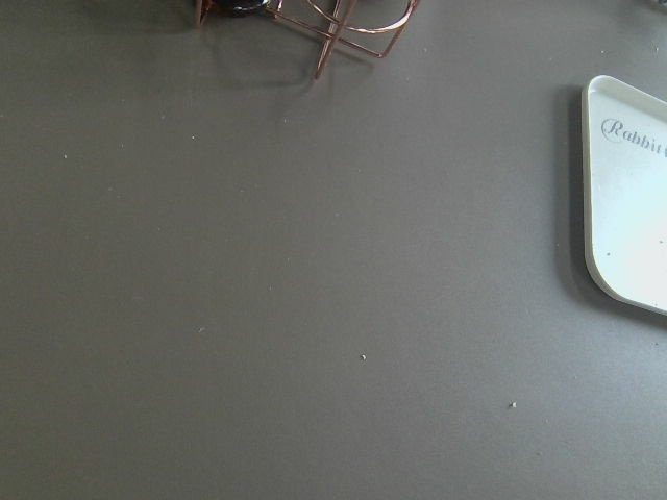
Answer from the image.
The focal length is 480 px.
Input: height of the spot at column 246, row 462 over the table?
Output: 0.0 centimeters.
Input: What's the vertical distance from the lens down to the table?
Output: 28.6 centimeters.
